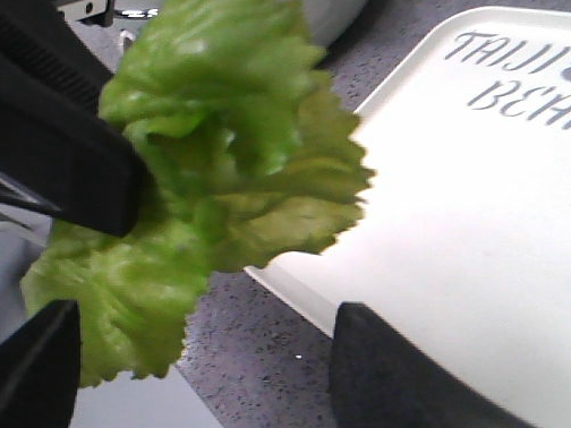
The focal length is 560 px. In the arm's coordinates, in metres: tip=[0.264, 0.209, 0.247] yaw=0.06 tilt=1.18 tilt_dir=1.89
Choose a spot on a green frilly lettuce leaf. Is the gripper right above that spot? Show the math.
Green frilly lettuce leaf: pixel (240, 129)
Where the gripper would land: (209, 342)
Gap right in the picture: about 0.026 m
Gap up in the picture: about 0.019 m
Picture right, in the arm's axes = (cos(yaw), sin(yaw)) = (cos(0.06), sin(0.06)) = (0.998, 0.060)
Picture up, in the arm's axes = (-sin(yaw), cos(yaw)) = (-0.060, 0.998)
Move = gap right * picture right + gap up * picture up = 0.026 * (0.998, 0.060) + 0.019 * (-0.060, 0.998) = (0.025, 0.021) m
New position = tip + move = (0.264, 0.209) + (0.025, 0.021) = (0.289, 0.230) m
Distance to move = sqrt(0.025^2 + 0.021^2) = 0.033 m
Lined up (within 0.02 m)? 0.033 >= 0.02, so no
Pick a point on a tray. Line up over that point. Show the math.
Tray: pixel (457, 254)
Where the gripper would land: (209, 342)
Gap right in the picture: about 0.048 m
Gap up in the picture: about 0.127 m
Picture right, in the arm's axes = (cos(yaw), sin(yaw)) = (cos(0.06), sin(0.06)) = (0.998, 0.060)
Picture up, in the arm's axes = (-sin(yaw), cos(yaw)) = (-0.060, 0.998)
Move = gap right * picture right + gap up * picture up = 0.048 * (0.998, 0.060) + 0.127 * (-0.060, 0.998) = (0.040, 0.130) m
New position = tip + move = (0.264, 0.209) + (0.040, 0.130) = (0.304, 0.339) m
Distance to move = sqrt(0.040^2 + 0.130^2) = 0.136 m
Lined up before the move (within 0.02 m)? 0.136 >= 0.02, so no
